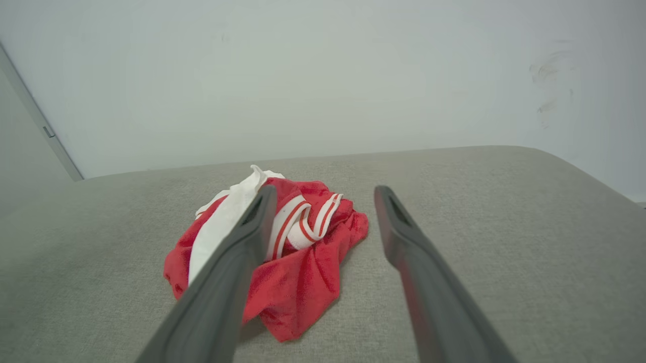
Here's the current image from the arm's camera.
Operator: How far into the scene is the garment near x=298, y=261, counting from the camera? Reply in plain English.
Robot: 21.0cm, roughly.
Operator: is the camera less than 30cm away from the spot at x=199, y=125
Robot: No.
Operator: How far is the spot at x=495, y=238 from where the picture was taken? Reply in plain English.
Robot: 25.6cm or so.
